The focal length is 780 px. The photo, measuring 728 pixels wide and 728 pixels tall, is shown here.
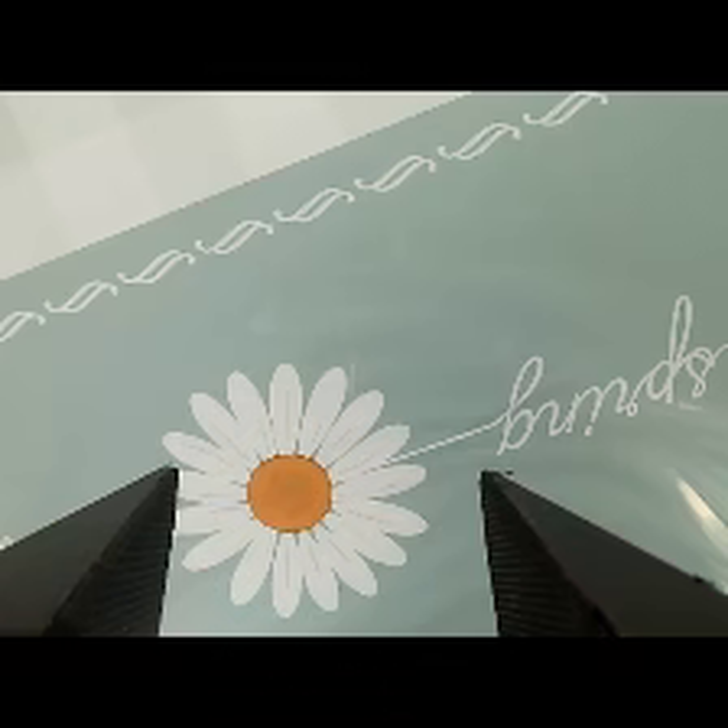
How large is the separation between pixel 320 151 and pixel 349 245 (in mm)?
39

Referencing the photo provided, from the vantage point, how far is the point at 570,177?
1.011 ft

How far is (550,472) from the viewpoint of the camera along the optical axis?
34.0 cm

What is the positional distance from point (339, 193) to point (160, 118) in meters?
0.075

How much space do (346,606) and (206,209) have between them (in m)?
0.187

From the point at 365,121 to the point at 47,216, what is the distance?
0.133m

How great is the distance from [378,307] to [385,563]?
117mm

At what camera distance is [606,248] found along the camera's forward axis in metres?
0.315

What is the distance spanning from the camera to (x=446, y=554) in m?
0.350

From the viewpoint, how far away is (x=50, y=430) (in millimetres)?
338

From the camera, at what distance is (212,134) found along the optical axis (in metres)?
0.306

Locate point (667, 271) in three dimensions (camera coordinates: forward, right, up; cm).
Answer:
(31.7, 13.3, 4.3)

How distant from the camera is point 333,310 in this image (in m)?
0.323

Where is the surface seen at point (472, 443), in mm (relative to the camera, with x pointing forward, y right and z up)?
(337, 57, -29)

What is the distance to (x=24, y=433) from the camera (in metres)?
0.339

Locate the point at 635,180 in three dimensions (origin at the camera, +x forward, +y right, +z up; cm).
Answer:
(30.8, 11.7, 7.8)

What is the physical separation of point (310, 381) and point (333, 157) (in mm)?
92

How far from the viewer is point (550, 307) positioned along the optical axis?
0.321 meters
